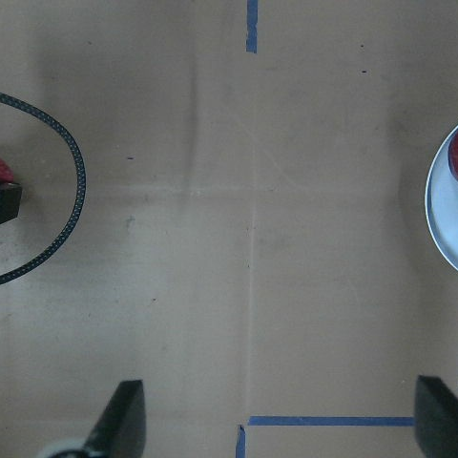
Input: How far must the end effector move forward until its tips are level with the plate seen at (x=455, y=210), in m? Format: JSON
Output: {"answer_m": 0.279}
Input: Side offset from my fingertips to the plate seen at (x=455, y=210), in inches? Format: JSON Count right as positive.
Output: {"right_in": 7.7}
